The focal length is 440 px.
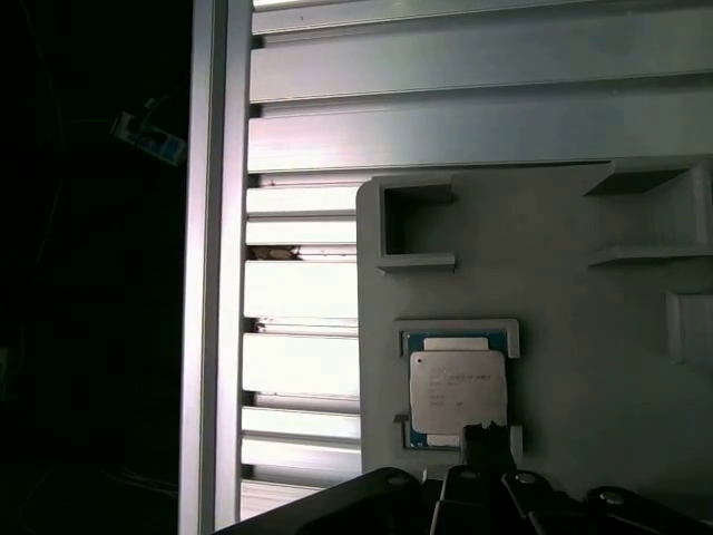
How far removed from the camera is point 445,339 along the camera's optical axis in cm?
19.8

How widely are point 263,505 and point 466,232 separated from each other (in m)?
0.174

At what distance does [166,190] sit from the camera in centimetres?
122.7

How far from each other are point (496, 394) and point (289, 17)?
222 mm

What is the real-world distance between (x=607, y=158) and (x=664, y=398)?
109 millimetres

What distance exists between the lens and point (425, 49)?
0.736 feet

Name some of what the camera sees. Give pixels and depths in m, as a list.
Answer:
- cpu (457, 388): 0.193 m

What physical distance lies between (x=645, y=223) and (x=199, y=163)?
22.1 cm

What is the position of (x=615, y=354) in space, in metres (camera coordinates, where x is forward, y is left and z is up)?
(0.191, -0.114, -0.034)

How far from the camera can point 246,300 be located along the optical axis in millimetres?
238

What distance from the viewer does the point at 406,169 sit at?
22.4 cm

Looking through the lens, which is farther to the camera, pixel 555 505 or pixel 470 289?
pixel 470 289

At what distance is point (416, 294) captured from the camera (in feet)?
0.695

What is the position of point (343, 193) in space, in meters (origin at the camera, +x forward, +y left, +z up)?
(0.229, 0.006, 0.043)

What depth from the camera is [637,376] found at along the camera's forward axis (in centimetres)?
18.8

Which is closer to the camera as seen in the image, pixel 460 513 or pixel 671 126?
pixel 460 513

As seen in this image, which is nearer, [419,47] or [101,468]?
[419,47]

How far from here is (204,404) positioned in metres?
0.236
